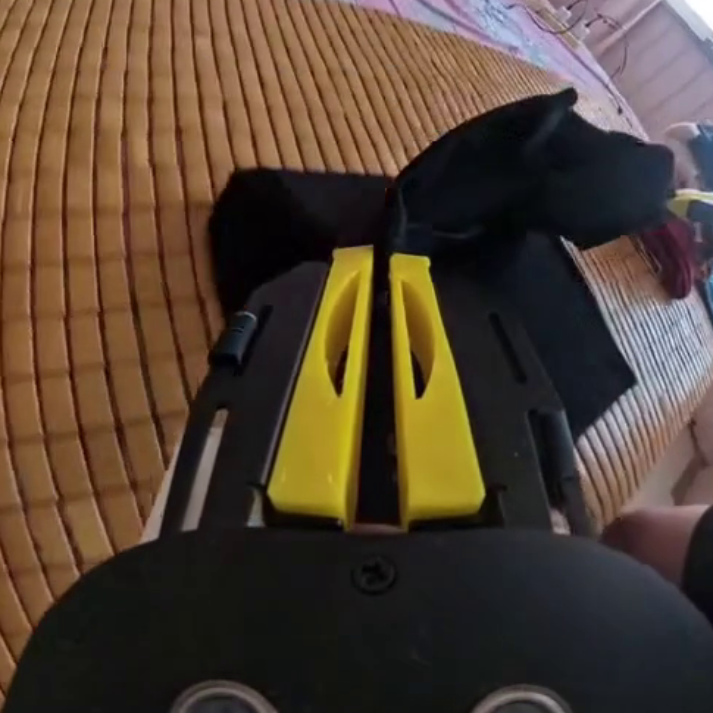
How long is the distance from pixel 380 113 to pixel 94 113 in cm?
36.2

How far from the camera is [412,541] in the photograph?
58 mm

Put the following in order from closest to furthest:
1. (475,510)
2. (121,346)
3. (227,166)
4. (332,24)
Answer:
(475,510) < (121,346) < (227,166) < (332,24)

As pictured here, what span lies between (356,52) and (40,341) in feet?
1.88

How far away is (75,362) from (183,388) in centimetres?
8.2

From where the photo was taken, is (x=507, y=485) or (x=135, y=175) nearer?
(x=507, y=485)

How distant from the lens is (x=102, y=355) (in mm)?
277

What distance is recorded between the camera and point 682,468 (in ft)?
5.67

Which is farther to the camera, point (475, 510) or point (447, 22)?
point (447, 22)

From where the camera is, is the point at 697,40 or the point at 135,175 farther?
the point at 697,40

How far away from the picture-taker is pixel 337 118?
0.45 m

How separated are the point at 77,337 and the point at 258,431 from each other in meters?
0.27

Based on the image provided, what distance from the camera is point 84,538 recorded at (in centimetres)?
24.1

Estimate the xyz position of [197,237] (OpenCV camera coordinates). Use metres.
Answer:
(-0.139, -0.097, 0.334)

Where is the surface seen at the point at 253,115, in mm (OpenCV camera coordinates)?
(-119, -256, 393)

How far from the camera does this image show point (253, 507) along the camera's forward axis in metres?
0.07

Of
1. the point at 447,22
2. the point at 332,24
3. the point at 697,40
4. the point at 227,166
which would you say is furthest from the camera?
the point at 697,40

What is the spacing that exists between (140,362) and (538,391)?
0.29m

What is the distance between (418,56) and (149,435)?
692 millimetres

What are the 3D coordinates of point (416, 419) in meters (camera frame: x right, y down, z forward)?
(0.011, 0.012, 0.078)

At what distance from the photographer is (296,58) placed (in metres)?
0.45

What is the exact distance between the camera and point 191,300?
0.32 metres

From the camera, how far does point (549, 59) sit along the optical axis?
922mm
